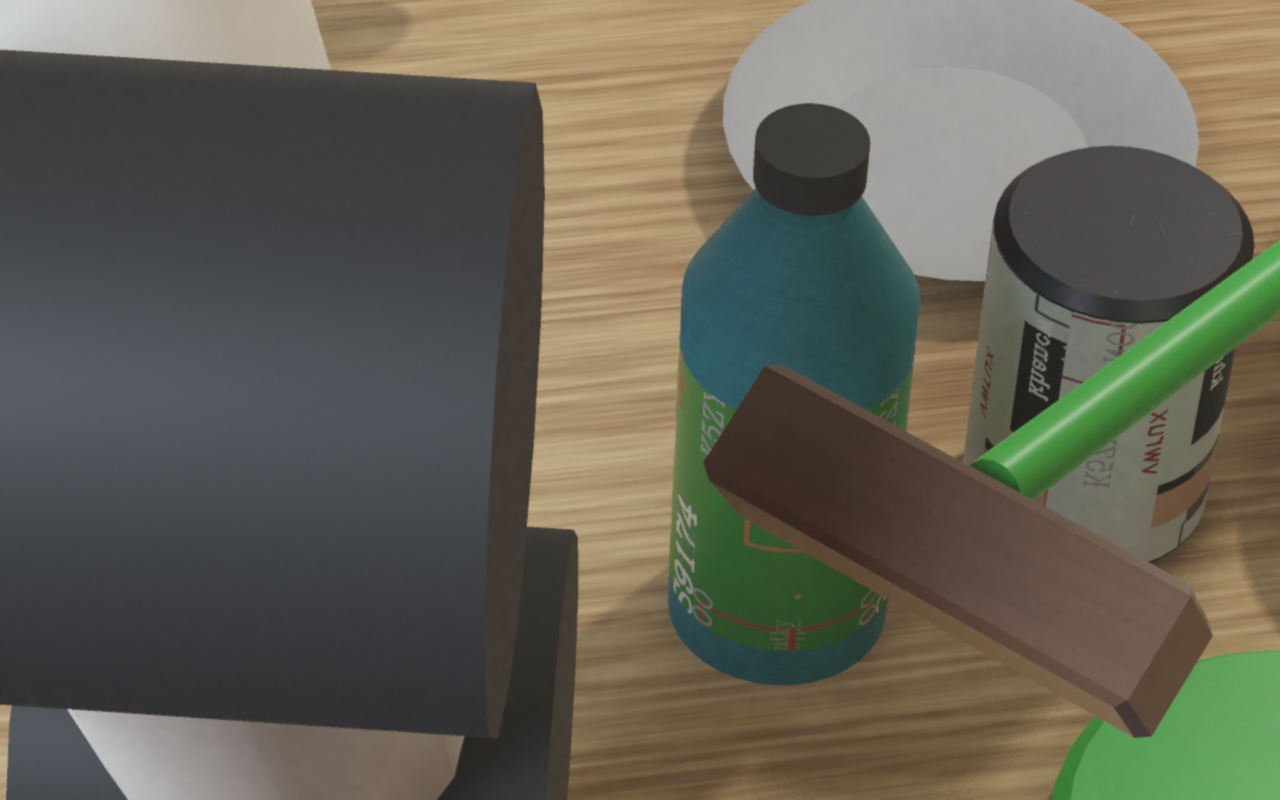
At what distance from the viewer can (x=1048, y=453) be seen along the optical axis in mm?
645

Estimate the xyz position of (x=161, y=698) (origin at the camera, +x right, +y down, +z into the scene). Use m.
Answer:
(-0.072, 0.045, 0.541)

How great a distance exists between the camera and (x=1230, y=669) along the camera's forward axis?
1.02m

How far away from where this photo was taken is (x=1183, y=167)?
1.03 m

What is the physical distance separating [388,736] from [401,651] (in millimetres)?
142

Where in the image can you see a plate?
(959, 104)

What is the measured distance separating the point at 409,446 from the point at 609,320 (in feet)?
2.07

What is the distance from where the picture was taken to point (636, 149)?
1.20 m

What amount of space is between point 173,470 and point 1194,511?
599mm

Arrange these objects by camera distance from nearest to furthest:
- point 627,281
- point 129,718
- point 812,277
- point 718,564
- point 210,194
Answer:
point 210,194 → point 129,718 → point 812,277 → point 718,564 → point 627,281

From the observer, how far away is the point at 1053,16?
1233 mm

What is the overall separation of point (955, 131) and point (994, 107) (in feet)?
0.06

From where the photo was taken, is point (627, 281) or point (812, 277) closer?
point (812, 277)

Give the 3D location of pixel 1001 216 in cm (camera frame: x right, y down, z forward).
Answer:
(10.3, -5.2, 101.6)

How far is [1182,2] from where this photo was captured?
1264mm

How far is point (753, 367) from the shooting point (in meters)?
0.95

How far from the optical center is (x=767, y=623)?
1.01 meters

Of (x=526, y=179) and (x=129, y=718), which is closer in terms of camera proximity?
(x=526, y=179)
